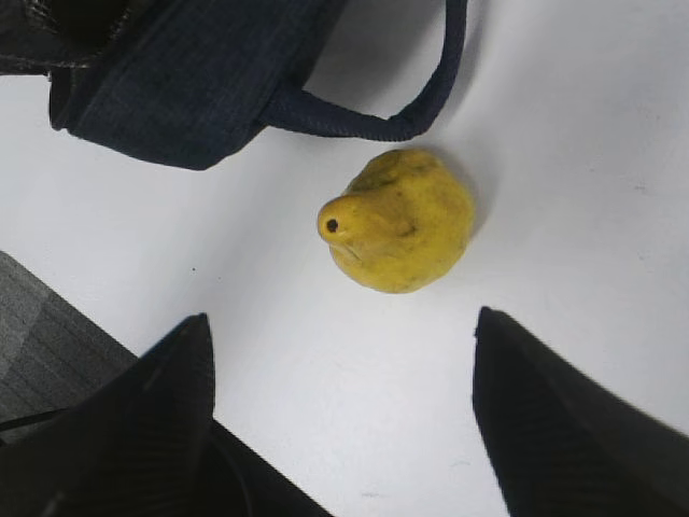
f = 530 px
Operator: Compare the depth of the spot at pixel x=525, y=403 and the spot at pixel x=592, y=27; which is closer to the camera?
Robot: the spot at pixel x=525, y=403
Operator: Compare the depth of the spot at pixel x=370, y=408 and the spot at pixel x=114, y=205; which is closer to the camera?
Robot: the spot at pixel x=370, y=408
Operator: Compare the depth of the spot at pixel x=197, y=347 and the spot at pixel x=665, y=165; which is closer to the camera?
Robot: the spot at pixel x=197, y=347
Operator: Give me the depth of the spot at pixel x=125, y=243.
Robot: 0.357 meters
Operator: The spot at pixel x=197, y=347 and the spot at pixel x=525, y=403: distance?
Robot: 0.063 meters
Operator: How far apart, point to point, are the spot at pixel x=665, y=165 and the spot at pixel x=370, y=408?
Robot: 0.208 meters
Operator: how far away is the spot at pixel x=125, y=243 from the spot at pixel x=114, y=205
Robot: 0.028 meters
